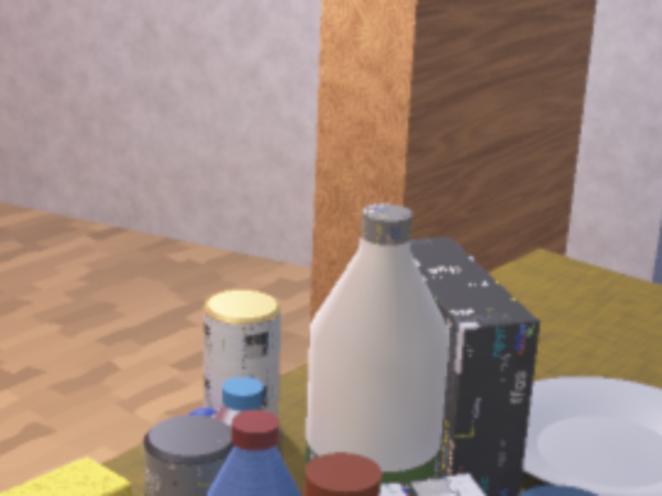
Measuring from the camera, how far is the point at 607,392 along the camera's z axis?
1.233m

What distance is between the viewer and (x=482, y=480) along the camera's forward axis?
3.117ft

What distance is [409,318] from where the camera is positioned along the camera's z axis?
789mm

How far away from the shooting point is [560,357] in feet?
4.387

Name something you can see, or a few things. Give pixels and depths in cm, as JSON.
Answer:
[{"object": "can", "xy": [243, 345], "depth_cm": 110.7}]

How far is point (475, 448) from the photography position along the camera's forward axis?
937mm
